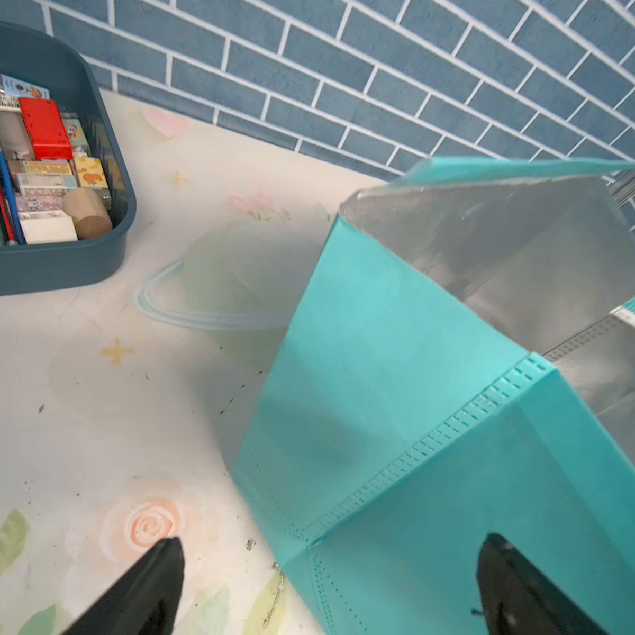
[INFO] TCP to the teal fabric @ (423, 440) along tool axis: 0.035 m
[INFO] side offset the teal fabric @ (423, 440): right: 0.033 m
